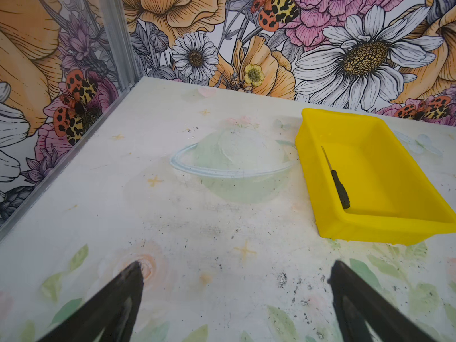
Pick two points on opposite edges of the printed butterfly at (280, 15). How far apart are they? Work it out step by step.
Physical span ~ 9.2 cm
Endpoints: (258, 15), (297, 15)
Span in the image = 297 - 258 = 39 px
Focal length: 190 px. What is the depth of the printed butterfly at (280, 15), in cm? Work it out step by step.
Distance = focal length * physical span / span in the image = 190 * 9.2 / 39 = 44.8 cm
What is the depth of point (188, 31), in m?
0.491
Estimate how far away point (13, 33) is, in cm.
27.9
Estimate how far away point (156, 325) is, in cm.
21.1
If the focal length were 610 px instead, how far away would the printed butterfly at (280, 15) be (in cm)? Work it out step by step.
Distance = focal length * physical span / span in the image = 610 * 9.2 / 39 = 143.9 cm
